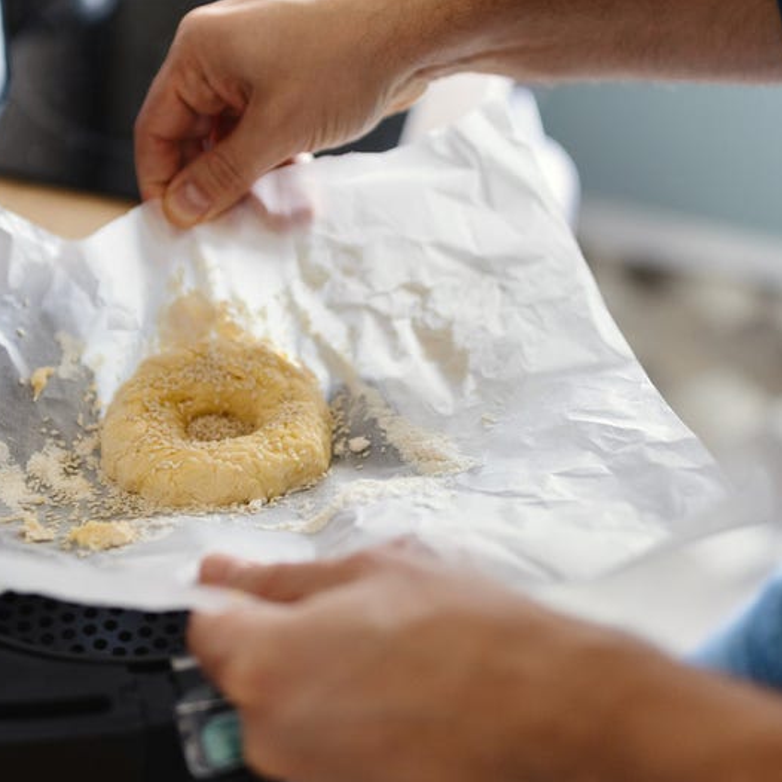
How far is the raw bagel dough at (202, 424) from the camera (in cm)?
79.7
